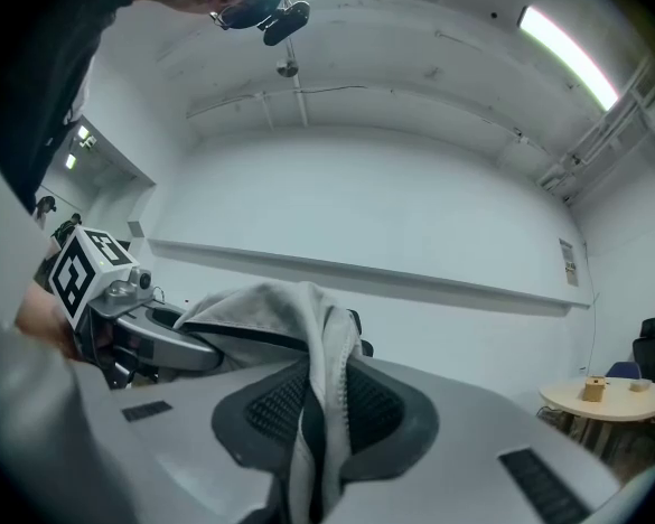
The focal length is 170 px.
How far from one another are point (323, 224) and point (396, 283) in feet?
2.189

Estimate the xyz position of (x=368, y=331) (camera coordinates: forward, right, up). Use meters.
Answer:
(1.044, 0.271, -0.462)

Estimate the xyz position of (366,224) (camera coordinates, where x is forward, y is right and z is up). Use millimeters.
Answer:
(1134, 270, 260)

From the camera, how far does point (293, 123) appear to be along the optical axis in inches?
62.05

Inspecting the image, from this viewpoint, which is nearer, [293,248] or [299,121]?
[293,248]

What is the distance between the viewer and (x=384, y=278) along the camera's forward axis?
1155 mm

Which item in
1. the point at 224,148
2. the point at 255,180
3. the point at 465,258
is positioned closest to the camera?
the point at 465,258

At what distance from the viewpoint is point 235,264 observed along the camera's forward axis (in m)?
1.278

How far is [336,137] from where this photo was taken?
1.466 meters

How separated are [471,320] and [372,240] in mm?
978

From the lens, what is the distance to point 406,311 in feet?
3.489

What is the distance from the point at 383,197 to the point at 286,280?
0.956 m

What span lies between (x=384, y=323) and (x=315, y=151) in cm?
155.9

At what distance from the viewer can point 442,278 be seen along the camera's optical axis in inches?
38.24

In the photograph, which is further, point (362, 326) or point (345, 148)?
point (345, 148)

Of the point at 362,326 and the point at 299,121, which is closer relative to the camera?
the point at 362,326

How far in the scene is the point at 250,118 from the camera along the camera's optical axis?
1.546 meters

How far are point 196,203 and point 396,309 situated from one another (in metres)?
1.974

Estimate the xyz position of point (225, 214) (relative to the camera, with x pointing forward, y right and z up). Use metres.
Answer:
(1.273, -0.850, 0.398)

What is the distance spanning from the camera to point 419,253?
3.402 ft

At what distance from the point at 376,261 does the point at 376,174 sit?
766mm

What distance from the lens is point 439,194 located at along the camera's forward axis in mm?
1179

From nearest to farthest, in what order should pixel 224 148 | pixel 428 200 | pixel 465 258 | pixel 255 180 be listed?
pixel 465 258 → pixel 428 200 → pixel 255 180 → pixel 224 148
